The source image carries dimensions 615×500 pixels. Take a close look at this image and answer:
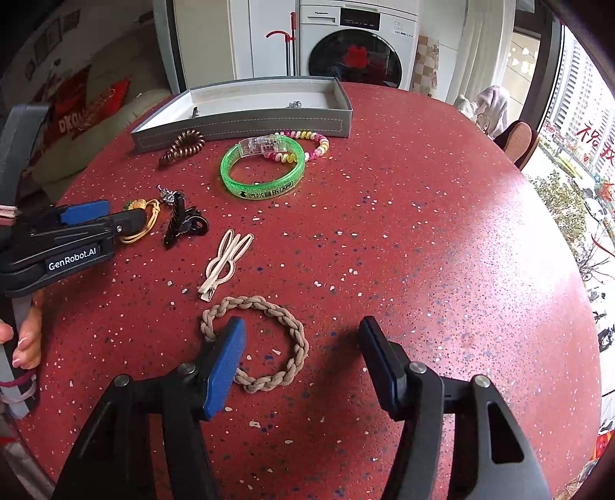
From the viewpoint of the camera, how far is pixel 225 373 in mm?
84

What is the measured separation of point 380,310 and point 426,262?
2.13 inches

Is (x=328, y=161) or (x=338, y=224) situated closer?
(x=338, y=224)

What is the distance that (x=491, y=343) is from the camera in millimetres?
114

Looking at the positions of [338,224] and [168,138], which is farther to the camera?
[168,138]

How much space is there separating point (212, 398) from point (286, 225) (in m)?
0.13

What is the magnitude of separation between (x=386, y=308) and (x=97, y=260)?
0.18m

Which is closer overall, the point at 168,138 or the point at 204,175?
the point at 204,175

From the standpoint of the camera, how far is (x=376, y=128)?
0.893 ft

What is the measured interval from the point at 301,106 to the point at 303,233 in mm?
258

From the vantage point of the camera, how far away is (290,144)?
199 mm

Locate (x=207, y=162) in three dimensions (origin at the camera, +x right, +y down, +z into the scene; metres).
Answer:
(-0.100, -0.107, 0.223)

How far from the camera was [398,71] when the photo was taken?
2.848 ft

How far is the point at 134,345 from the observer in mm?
117

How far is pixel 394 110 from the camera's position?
326 millimetres

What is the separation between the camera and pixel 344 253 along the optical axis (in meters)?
0.16

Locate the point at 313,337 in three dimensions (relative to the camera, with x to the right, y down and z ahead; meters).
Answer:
(0.007, 0.041, 0.125)

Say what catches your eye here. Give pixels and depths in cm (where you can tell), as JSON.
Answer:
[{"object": "pink-yellow spiral tie", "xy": [311, 148]}, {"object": "grey tray", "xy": [246, 125], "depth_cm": 23.6}, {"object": "beige braided bracelet", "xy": [269, 342]}, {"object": "green bangle", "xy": [263, 173]}, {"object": "red speckled table", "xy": [423, 250], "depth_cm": 15.7}, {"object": "beige rabbit clip", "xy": [225, 265], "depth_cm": 15.0}]
